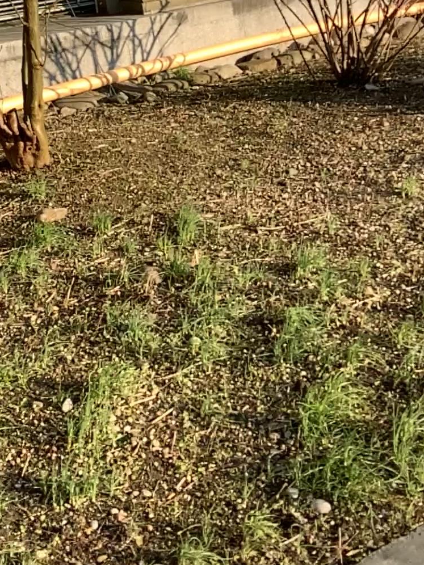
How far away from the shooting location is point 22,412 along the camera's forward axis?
2699 mm

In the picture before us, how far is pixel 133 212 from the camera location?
13.4 ft

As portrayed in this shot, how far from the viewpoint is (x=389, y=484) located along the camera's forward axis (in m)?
2.33

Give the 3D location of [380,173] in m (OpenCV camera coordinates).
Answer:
(0.83, -0.53, 4.44)

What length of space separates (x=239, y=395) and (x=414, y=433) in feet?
1.75

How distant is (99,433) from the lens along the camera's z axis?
2591 millimetres

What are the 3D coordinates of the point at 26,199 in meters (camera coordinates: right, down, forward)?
(-0.90, -0.40, 4.32)

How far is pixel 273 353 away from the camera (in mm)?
2922

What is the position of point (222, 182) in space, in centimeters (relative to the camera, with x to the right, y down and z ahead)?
(5, -49, 442)

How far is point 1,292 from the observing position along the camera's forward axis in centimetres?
340

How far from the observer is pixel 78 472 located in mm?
2451

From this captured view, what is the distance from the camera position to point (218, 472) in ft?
8.05

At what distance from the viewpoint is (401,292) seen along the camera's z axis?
127 inches
